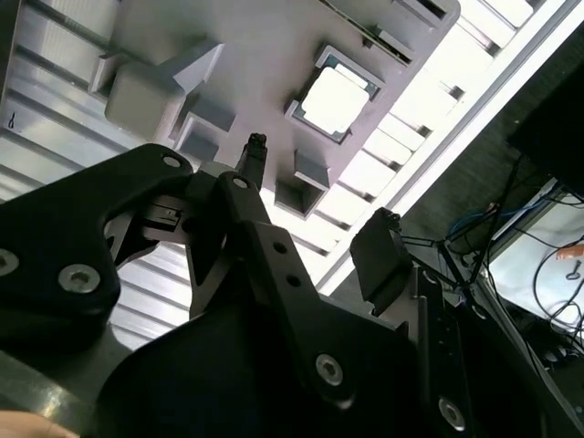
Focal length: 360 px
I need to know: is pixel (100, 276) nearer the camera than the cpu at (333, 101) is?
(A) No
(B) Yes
B
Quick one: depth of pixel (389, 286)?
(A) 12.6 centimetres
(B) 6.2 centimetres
A
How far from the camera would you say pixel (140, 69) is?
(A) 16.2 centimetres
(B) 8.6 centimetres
A
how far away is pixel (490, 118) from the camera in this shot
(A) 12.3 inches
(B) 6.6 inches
A
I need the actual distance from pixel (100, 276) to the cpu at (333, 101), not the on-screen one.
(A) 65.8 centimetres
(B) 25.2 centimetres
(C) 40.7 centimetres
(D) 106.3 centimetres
B
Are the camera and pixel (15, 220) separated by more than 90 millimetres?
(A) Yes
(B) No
B
